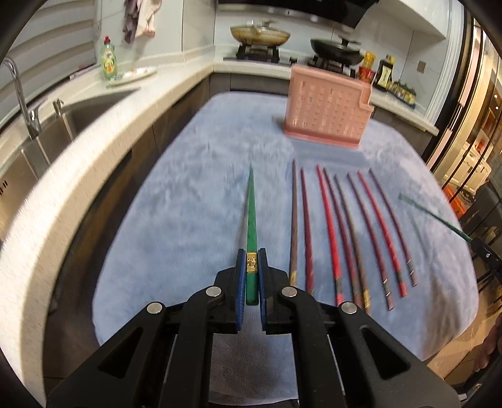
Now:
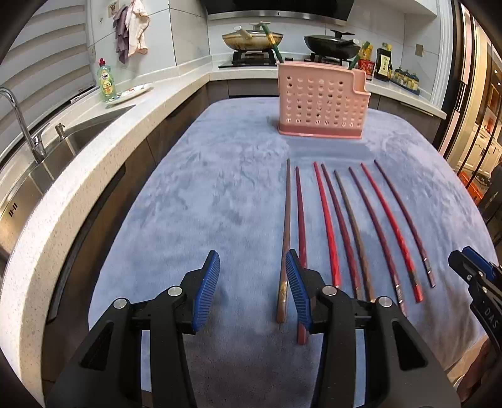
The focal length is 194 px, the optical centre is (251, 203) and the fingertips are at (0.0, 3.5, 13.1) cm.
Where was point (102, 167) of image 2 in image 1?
[111, 149]
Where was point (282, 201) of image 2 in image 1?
[289, 199]
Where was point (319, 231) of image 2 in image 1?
[322, 229]
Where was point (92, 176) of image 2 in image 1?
[101, 159]
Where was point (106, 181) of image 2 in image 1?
[113, 164]
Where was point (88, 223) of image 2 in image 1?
[94, 207]
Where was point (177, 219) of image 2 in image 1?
[190, 208]
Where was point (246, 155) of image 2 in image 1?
[254, 152]
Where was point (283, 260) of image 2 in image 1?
[292, 253]
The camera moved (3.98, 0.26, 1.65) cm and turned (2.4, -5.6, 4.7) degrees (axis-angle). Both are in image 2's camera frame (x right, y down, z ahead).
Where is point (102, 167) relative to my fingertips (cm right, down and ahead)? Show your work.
Same point in image 1: (111, 149)
Lens distortion: too large to triangulate
Depth ≈ 23.0 cm
Right of the camera ≈ -23.1 cm
Down from the camera ≈ -5.7 cm
From the fingertips = (right, down, depth) - fingertips = (-23.1, -5.7, 23.0) - (0.0, 3.5, 13.1) = (-23.1, -9.2, 9.9) cm
Between the fingers? no
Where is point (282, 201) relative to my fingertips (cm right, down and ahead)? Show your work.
Same point in image 1: (289, 199)
Lens distortion: small
Corrected for the turn = (289, 199) rotated by (-2.4, 5.6, -4.7) degrees = (309, 203)
Shift in x = 309 - 282 = 27 px
Pixels from centre = 309 - 251 = 58 px
Depth = (focal length * move right - pixels from centre * move ahead) / shift = (194 * 3.98 - 58 * 1.65) / 27 = (772.12 - 95.7) / 27 = 676.42 / 27 = 25.1 cm
Right of the camera = (x - centre x) * depth / focal length = (282 - 251) * 25.1 / 194 = 4.0 cm
Down from the camera = (y - centre y) * depth / focal length = (201 - 203) * 25.1 / 194 = -0.3 cm
From the fingertips = (right, down, depth) - fingertips = (4.0, -0.3, 25.1) - (0.0, 3.5, 13.1) = (4.0, -3.8, 12.0) cm
Between the fingers? no
